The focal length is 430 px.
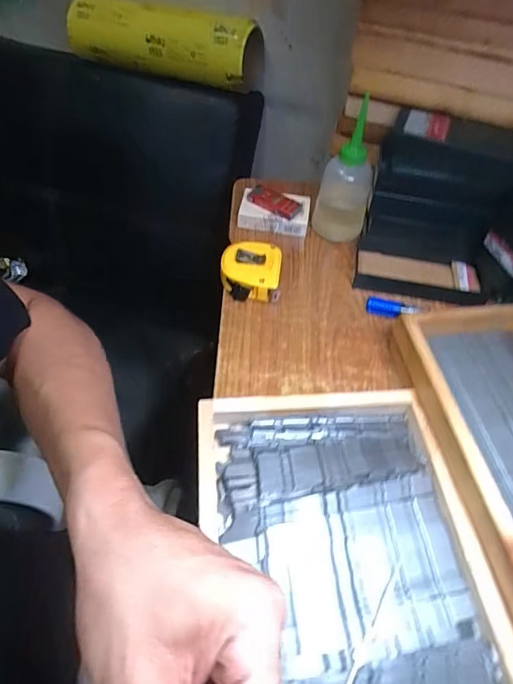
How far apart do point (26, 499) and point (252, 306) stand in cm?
31.5

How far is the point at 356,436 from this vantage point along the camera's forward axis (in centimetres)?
37.9

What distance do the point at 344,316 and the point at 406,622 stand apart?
0.280m

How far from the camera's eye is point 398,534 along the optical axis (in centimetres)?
33.1

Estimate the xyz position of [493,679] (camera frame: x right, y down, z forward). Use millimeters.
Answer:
(148, 210, 285)

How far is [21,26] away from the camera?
902 mm

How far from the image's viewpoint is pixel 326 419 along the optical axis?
380 millimetres

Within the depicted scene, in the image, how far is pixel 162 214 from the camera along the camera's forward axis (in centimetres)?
89.4

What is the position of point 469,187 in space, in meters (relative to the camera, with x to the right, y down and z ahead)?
(0.227, -0.165, 0.453)

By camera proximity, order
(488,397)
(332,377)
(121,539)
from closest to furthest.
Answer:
1. (121,539)
2. (488,397)
3. (332,377)

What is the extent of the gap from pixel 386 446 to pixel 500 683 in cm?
16.0

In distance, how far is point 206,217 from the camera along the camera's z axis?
84.4 centimetres

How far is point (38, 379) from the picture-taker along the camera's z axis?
30.2 cm

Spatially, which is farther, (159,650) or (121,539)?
(121,539)

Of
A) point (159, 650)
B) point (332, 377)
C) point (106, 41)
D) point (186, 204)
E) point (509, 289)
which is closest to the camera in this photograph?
point (159, 650)

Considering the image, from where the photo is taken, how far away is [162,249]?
3.178 feet

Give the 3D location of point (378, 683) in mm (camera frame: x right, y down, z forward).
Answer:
(74, 206, 276)

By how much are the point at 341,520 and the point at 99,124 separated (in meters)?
0.885

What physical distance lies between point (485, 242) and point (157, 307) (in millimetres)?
819

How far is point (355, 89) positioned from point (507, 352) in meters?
0.329

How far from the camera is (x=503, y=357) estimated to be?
0.412 metres

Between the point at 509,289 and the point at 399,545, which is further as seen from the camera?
the point at 509,289

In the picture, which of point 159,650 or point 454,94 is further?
point 454,94
